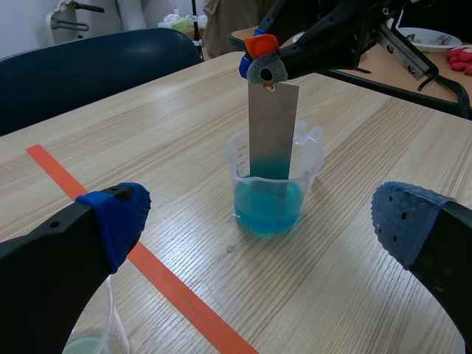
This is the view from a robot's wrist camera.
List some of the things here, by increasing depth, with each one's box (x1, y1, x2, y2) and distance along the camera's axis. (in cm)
clear plastic cup: [63, 277, 130, 354]; 23.5 cm
orange tape strip: [26, 145, 257, 354]; 23.7 cm
clear plastic cup: [226, 120, 325, 232]; 27.7 cm
dark blue chair: [0, 28, 201, 136]; 51.0 cm
white bowl: [398, 27, 462, 52]; 81.3 cm

